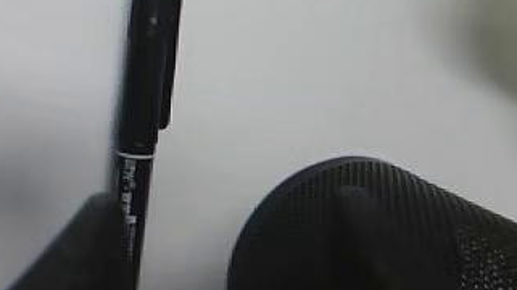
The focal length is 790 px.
**find the forward offset of the pen at (145, 105) from the fingertips along the gripper's pointing direction
Report lengths in centimetres.**
8.9 centimetres

**Would the tool's pointing direction hit within 1 centimetre of the pen at (145, 105)? Return a boolean.**
false

